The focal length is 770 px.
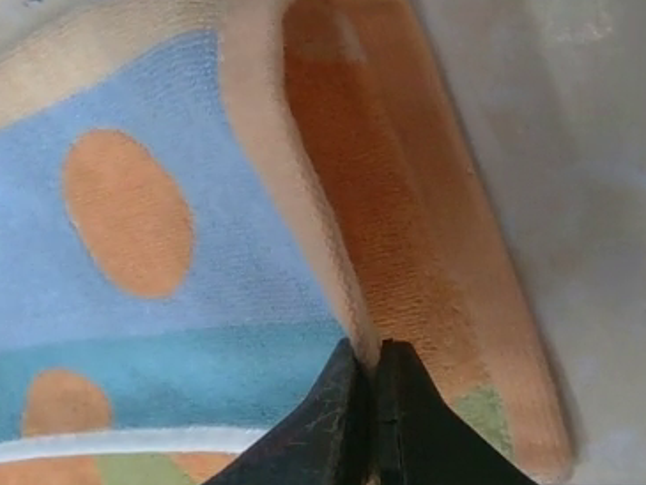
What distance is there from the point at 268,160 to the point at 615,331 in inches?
3.09

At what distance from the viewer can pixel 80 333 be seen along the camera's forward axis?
228 mm

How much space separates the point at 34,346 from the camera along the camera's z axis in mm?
242

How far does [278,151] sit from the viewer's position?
146mm

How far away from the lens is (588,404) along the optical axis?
0.16 m

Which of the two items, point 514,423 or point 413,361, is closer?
point 413,361

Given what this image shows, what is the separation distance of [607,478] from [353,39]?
0.366ft

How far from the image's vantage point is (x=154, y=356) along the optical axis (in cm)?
21.3

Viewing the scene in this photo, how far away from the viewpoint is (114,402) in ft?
0.75

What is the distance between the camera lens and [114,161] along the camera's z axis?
0.623ft

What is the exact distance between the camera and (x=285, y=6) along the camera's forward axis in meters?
0.15

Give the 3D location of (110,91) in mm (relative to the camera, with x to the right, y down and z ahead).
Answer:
(-48, -34, 180)

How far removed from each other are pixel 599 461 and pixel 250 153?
102 mm

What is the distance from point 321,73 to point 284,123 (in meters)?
0.02

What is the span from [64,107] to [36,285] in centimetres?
6.3

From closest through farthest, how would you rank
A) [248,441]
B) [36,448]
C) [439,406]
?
[439,406]
[248,441]
[36,448]

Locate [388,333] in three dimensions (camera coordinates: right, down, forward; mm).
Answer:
(15, 21, 174)

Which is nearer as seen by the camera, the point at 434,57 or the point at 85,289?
the point at 434,57

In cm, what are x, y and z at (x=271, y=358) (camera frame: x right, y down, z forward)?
(-1.2, 2.8, 18.7)

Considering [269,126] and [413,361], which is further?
[269,126]

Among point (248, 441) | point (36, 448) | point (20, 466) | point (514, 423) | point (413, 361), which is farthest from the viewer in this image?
point (20, 466)

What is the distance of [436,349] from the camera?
17.1 cm

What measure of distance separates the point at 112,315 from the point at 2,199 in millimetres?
44
